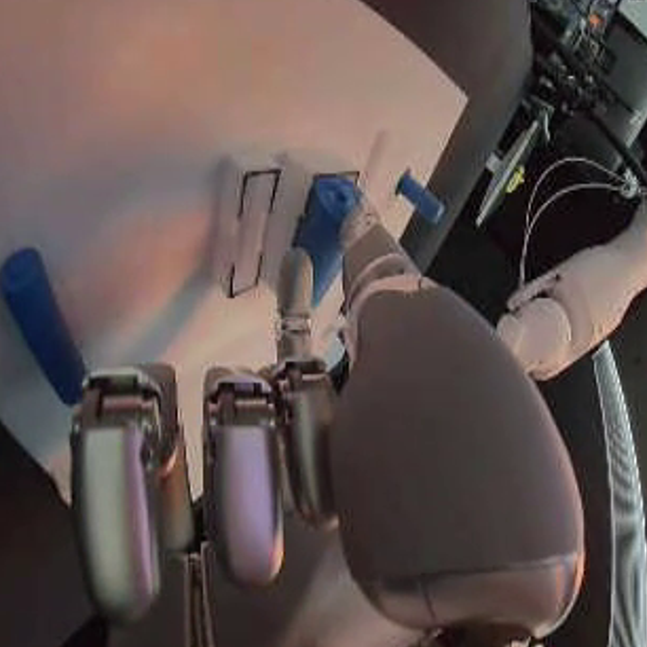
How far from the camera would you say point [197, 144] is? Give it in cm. 9.3 centimeters.
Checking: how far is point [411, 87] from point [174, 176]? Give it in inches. 6.5 inches.
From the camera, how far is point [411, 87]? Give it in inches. 6.6 inches.
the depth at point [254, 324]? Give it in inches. 7.8 inches.
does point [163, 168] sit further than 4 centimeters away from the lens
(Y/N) Y.
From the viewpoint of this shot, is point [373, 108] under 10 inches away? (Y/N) Y.
